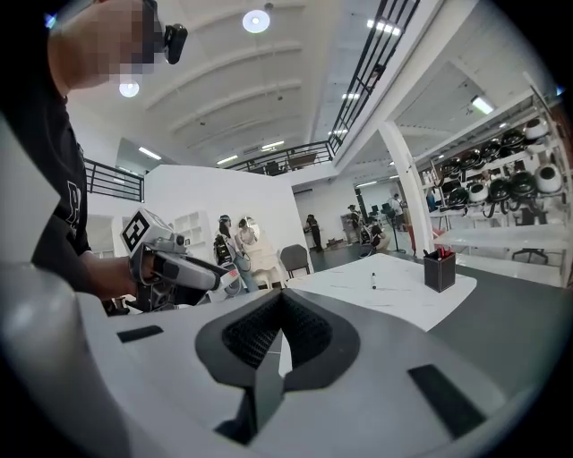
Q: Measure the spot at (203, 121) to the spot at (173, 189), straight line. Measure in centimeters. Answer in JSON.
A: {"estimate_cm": 367.2}
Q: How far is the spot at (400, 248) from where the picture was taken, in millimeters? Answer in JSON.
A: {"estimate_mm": 2914}
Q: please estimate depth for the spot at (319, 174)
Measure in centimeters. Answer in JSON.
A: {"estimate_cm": 409.2}
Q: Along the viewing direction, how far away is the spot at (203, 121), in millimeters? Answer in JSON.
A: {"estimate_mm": 4201}
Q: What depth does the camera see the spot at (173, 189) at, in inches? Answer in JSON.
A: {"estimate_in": 105.6}
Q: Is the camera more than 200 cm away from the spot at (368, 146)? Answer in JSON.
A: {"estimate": true}
